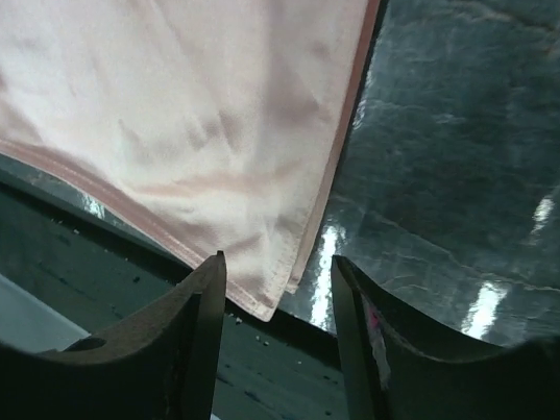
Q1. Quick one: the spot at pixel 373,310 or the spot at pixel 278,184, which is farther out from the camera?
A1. the spot at pixel 278,184

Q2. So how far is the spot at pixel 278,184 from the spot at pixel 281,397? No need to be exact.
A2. ~6 in

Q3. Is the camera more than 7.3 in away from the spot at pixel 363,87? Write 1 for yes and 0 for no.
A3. 0

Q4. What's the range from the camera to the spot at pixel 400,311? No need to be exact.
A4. ~4 in

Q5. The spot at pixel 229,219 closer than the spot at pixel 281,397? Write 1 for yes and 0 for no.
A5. 1

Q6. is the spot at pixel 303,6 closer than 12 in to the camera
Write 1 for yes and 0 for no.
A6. 1

